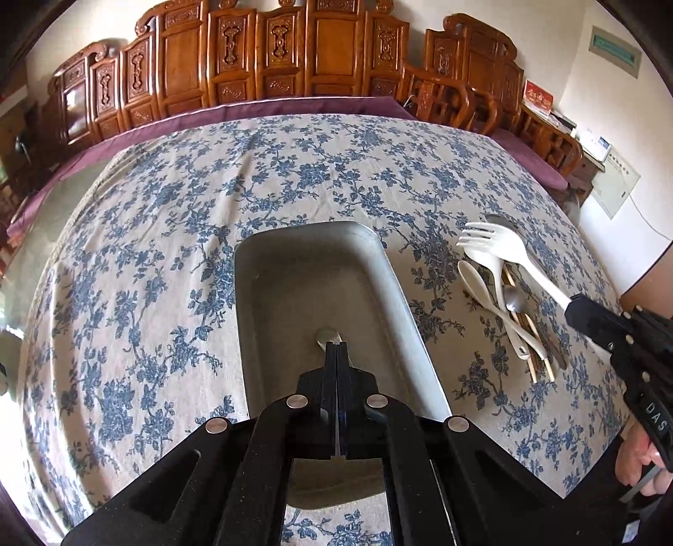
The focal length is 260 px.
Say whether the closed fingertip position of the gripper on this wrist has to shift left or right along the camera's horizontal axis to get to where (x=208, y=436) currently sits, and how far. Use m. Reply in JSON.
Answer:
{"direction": "left", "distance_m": 0.036}

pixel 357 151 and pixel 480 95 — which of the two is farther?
pixel 480 95

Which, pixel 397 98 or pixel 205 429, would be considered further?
pixel 397 98

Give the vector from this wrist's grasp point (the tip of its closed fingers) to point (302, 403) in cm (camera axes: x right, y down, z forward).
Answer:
(-1.1, 0.4, -5.3)

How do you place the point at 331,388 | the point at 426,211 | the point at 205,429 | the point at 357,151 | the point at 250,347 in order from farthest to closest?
1. the point at 357,151
2. the point at 426,211
3. the point at 250,347
4. the point at 331,388
5. the point at 205,429

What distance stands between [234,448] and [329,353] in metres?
0.06

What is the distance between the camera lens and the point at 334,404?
0.08 m

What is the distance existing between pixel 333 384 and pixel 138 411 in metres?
0.20

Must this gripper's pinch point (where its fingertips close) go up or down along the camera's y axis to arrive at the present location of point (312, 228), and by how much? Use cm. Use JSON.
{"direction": "up", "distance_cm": 8.5}

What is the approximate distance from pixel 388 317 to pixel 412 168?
29.6cm

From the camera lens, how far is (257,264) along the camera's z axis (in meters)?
0.22

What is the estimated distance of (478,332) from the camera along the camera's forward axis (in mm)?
234

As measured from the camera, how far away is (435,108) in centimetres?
74.4

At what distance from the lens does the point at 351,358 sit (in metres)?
0.21

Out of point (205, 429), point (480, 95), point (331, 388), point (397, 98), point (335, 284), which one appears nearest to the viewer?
point (205, 429)

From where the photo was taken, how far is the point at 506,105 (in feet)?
3.24

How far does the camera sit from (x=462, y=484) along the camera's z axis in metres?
0.04

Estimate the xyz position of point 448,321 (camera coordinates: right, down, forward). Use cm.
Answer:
(11.1, 3.5, 23.8)

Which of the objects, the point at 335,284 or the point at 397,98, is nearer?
the point at 335,284

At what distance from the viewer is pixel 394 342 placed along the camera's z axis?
0.697ft

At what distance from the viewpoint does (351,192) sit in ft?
1.10

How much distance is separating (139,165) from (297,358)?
0.50m

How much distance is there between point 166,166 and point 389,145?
16.55 inches

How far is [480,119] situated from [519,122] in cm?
75.4

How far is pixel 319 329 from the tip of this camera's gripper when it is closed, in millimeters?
91

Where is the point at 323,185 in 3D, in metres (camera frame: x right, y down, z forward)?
(-0.018, -0.139, 0.339)

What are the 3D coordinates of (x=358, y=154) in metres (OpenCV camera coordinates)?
(0.038, -0.224, 0.401)
